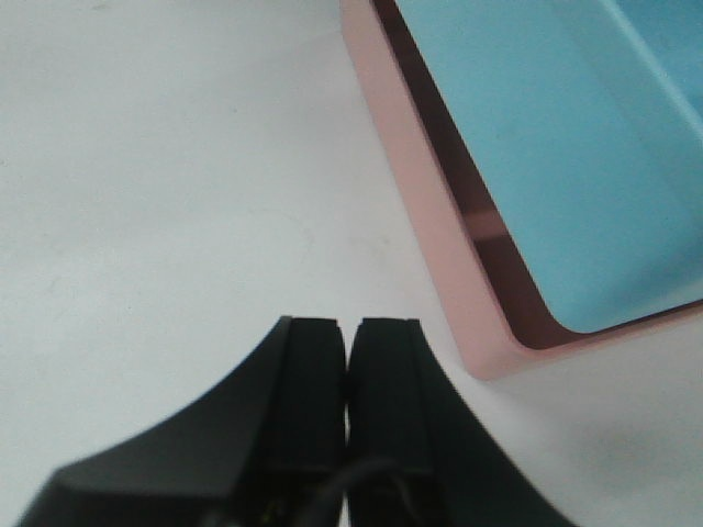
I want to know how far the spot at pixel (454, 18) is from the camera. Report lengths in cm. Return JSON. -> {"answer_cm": 24.6}
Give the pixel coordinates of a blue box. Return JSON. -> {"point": [560, 142]}
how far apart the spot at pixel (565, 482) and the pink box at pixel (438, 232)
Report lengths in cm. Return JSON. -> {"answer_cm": 15.3}
